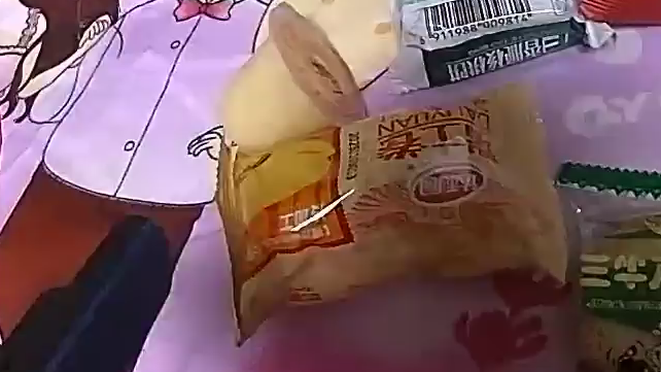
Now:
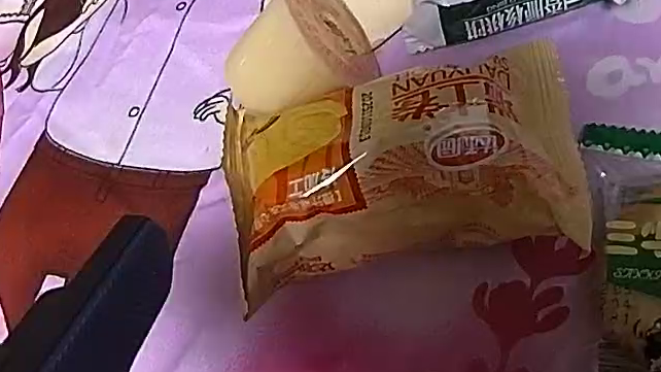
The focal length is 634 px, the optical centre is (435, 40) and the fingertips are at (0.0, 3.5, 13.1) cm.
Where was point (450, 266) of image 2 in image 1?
[433, 296]
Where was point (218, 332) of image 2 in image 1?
[211, 357]
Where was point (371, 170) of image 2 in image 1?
[357, 206]
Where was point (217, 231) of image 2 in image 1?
[211, 261]
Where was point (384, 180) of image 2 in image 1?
[370, 216]
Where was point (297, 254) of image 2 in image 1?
[287, 284]
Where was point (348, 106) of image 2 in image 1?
[336, 145]
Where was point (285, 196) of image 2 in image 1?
[276, 230]
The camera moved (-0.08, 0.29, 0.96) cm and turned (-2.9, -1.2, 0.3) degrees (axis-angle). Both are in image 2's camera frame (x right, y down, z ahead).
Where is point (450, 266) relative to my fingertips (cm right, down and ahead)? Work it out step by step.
Match in image 1: (433, 296)
Lens distortion: too large to triangulate
Depth ~ 16.7 cm
Right of the camera ~ 0.4 cm
Down from the camera ~ 6.2 cm
Offset = (right, down, depth) - fingertips = (0.4, 6.2, 16.7) - (0.0, 3.5, 13.1) = (0.4, 2.7, 3.6) cm
Between the fingers? no
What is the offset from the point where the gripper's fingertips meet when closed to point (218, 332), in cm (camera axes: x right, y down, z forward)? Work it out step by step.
Match in image 1: (211, 357)
Lens distortion: too large to triangulate
Depth ~ 16.2 cm
Right of the camera ~ -6.3 cm
Down from the camera ~ 8.4 cm
Offset = (right, down, depth) - fingertips = (-6.3, 8.4, 16.2) - (0.0, 3.5, 13.1) = (-6.3, 4.9, 3.1) cm
Between the fingers? no
